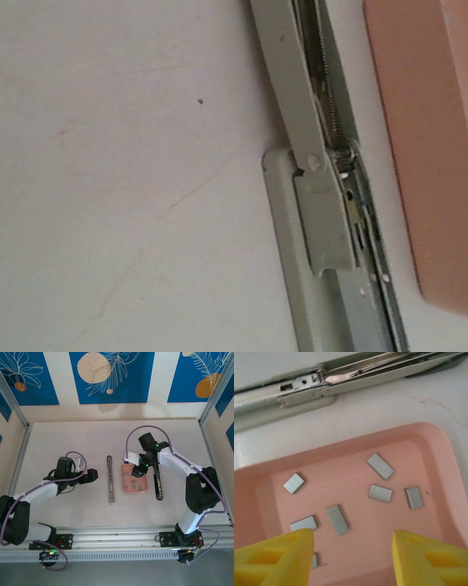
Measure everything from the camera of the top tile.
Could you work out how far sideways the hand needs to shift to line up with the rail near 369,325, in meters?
Roughly 0.056 meters to the right.
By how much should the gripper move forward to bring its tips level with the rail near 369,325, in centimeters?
I'd say 6.6 centimeters.
